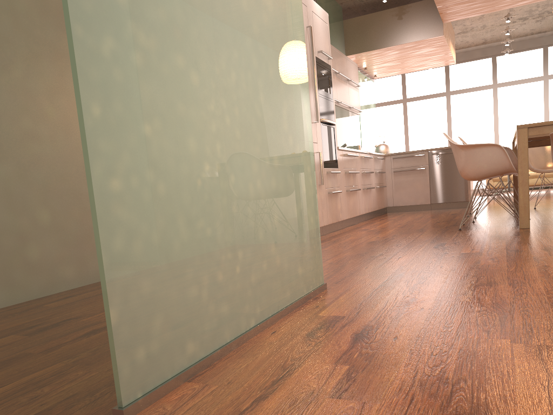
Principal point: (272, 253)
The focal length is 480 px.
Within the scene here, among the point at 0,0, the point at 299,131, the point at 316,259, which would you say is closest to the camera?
the point at 299,131

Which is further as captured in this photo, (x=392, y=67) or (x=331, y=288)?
(x=392, y=67)

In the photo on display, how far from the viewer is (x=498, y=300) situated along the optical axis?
5.69ft

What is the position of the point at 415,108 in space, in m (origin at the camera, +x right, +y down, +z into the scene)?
(3.52, -3.58, 11.80)

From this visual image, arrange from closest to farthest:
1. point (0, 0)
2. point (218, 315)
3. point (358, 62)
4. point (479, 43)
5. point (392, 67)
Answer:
point (218, 315) → point (0, 0) → point (358, 62) → point (392, 67) → point (479, 43)

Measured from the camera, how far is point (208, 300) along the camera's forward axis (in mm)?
1338

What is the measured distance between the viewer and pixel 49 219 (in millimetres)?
2717

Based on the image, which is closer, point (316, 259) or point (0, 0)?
point (316, 259)

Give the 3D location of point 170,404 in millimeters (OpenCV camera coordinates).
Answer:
(-234, 345, 1093)

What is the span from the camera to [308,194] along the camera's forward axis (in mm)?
2052

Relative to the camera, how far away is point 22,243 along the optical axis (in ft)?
8.41

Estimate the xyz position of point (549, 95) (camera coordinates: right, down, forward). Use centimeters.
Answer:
(612, -349, 1055)

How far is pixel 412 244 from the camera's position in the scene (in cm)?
346

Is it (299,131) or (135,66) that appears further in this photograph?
(299,131)

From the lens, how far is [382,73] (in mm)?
9503

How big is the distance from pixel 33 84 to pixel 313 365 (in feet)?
7.71

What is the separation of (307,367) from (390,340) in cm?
30

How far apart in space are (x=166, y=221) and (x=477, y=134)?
38.2ft

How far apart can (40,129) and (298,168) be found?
64.0 inches

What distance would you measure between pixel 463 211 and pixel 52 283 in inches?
205

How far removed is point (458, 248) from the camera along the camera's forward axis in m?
3.08

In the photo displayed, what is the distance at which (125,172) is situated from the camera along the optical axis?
106 centimetres

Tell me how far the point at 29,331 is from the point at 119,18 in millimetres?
1342
